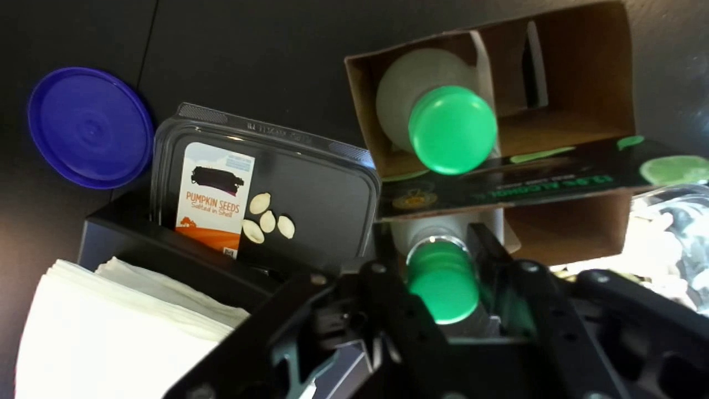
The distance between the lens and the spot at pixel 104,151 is 30.3 cm.
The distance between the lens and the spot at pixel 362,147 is 29.2 cm.
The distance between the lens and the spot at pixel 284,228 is 31.2 cm.
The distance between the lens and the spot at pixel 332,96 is 28.2 cm.
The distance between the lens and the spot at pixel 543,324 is 9.3 cm.
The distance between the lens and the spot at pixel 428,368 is 7.7 cm.
